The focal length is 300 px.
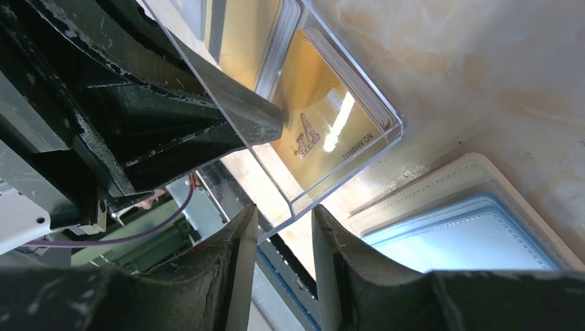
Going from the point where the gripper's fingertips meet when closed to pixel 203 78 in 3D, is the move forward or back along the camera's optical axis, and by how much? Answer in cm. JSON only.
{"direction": "back", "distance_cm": 2.6}

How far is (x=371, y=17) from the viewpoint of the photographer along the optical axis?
11.0cm

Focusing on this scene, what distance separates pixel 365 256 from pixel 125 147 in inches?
4.10

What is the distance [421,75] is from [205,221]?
606mm

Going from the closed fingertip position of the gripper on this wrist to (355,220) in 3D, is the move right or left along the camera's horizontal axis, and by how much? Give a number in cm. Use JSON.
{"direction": "right", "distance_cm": 4.3}

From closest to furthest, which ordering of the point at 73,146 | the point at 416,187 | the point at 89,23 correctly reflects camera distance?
the point at 89,23, the point at 73,146, the point at 416,187

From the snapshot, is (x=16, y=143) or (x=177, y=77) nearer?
(x=16, y=143)

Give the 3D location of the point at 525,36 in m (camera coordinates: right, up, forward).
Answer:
(0.061, 0.035, 0.077)

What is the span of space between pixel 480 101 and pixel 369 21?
0.161ft

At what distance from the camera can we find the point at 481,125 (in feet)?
0.320

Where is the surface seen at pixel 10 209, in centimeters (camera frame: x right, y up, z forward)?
(-29.6, -4.4, 30.9)

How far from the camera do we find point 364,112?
126 mm

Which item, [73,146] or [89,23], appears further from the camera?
[73,146]

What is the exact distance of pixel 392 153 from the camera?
13.5 cm

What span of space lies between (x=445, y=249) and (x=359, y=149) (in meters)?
0.056

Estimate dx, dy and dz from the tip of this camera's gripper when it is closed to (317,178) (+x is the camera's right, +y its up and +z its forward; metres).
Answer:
(0.018, 0.014, 0.017)

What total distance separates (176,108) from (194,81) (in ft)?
0.045

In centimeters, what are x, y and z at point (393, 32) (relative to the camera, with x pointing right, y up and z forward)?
(3.6, 4.8, 10.6)

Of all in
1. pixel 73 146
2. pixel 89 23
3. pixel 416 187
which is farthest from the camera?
pixel 416 187

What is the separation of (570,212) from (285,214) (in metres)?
0.210

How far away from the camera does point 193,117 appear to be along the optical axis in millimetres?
130

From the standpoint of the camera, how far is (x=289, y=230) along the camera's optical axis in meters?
0.293

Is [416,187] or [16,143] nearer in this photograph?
[16,143]

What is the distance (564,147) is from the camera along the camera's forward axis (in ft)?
0.271

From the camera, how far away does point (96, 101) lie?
10.4 centimetres

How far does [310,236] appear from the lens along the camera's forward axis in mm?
259

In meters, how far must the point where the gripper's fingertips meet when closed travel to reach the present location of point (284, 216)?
0.136
